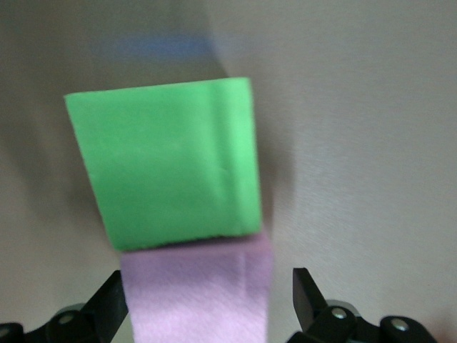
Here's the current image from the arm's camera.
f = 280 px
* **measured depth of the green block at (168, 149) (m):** 0.096
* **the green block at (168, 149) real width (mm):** 59
